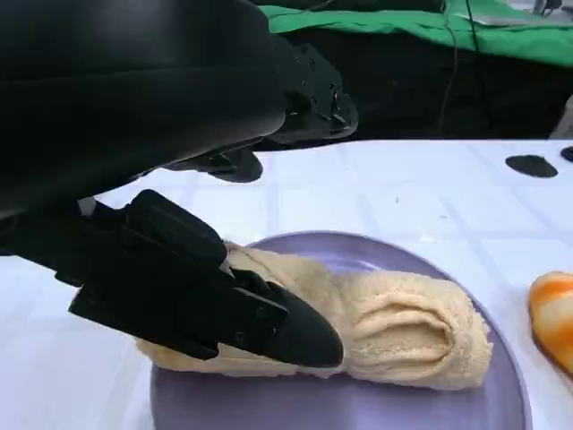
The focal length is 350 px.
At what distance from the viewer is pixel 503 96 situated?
0.732m

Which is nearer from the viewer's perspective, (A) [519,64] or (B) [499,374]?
(B) [499,374]

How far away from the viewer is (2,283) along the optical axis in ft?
0.880

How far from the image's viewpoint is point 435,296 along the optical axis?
6.62 inches

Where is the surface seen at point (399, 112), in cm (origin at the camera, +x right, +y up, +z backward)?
(23.6, 22.7, -76.6)

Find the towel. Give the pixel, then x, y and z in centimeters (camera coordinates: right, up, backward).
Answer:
(398, 327), at (5.1, -5.2, -16.5)

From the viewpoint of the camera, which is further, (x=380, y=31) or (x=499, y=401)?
(x=380, y=31)

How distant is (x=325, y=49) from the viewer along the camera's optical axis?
71.4cm

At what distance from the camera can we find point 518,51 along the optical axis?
0.675 metres

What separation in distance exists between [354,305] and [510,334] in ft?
0.442

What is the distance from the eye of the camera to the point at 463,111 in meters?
0.757

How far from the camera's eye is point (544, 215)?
345 millimetres

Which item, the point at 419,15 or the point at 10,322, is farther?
the point at 419,15

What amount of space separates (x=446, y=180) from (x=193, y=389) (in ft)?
1.116

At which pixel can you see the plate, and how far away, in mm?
(358, 408), 191 mm

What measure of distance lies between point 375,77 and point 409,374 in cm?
68.6

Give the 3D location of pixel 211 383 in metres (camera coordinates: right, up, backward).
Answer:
(-0.044, -0.093, -0.194)

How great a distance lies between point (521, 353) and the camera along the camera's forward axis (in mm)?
222

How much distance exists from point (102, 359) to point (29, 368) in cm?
4.2
